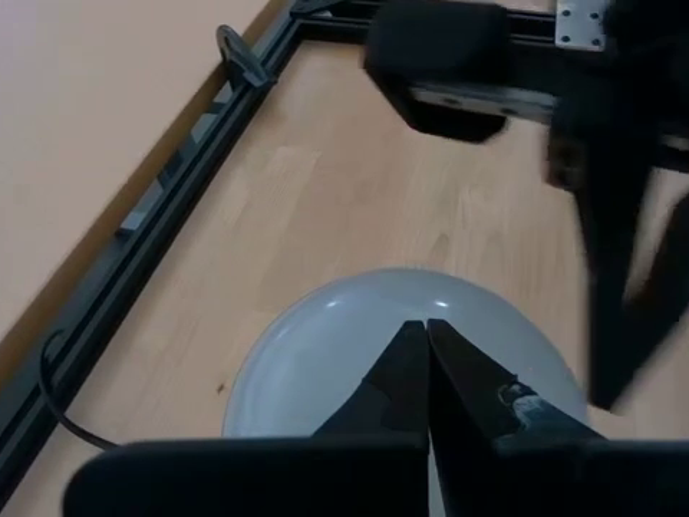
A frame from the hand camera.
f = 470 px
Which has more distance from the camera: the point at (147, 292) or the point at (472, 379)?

point at (147, 292)

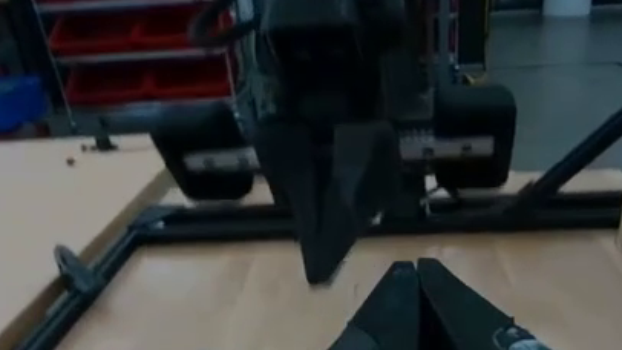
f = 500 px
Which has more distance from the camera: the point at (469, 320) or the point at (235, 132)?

point at (235, 132)

